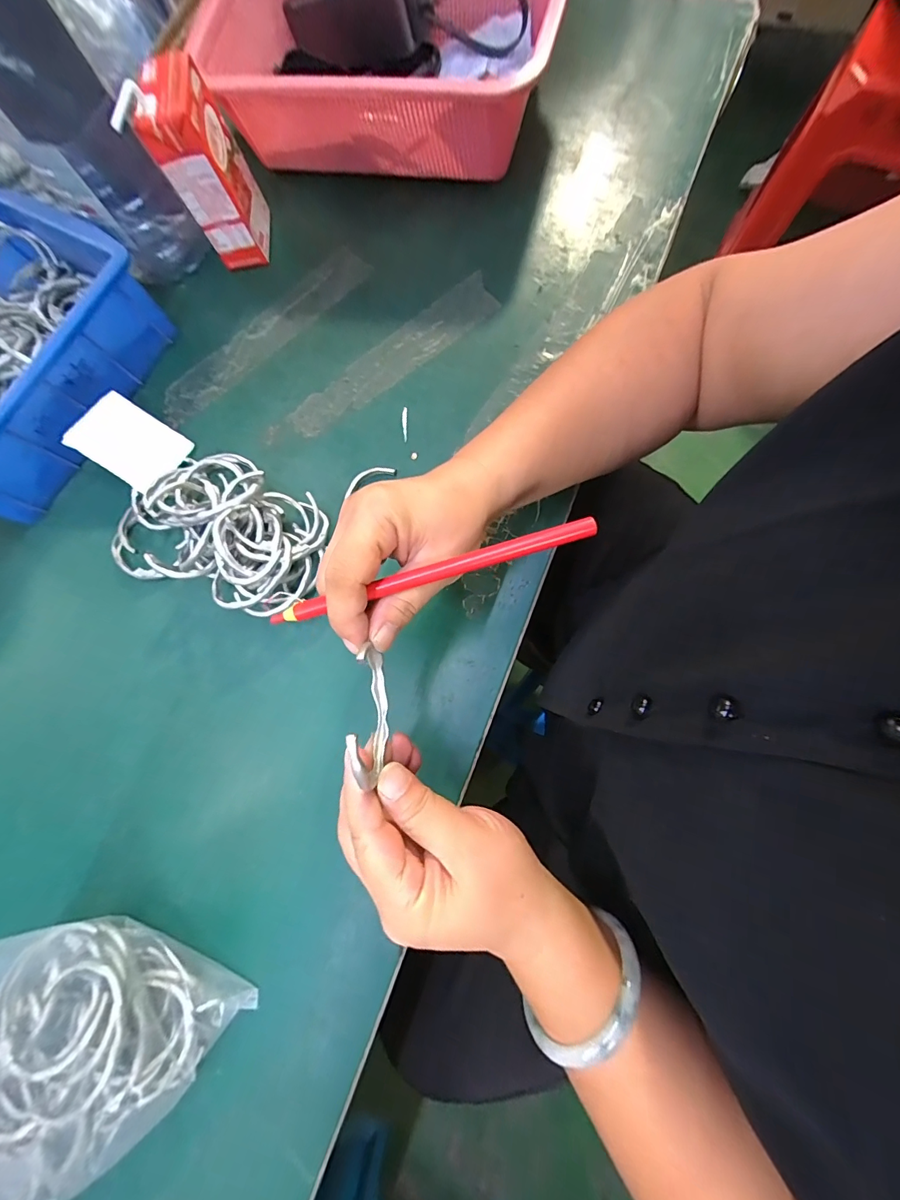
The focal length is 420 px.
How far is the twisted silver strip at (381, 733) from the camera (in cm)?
20.5
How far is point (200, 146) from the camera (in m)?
0.32
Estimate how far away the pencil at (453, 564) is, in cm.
20.7
